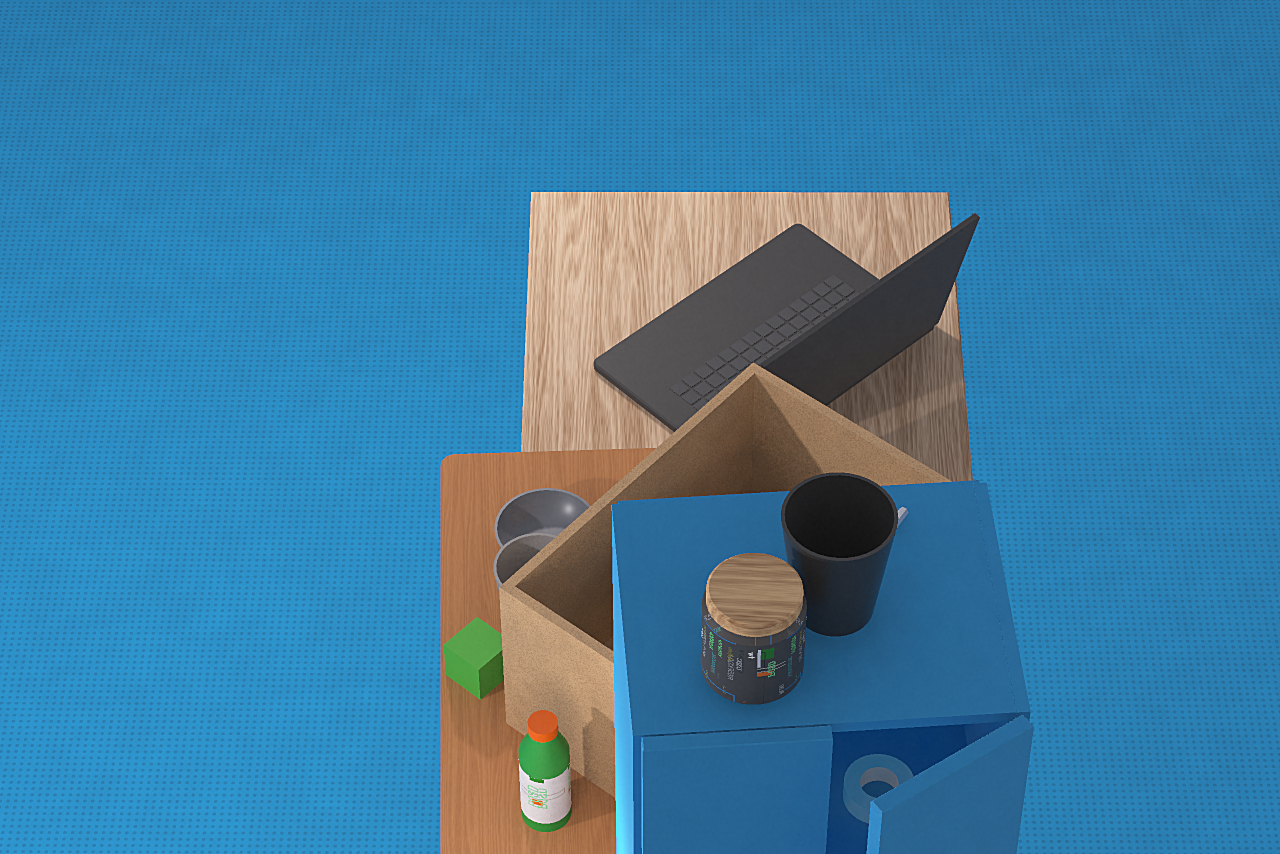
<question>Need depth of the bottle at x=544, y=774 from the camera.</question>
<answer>Around 330 centimetres</answer>
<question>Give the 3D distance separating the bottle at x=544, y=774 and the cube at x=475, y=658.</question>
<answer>Around 20 centimetres</answer>
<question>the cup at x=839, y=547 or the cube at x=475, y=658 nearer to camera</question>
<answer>The cup</answer>
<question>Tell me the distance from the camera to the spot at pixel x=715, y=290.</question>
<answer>Around 388 centimetres</answer>
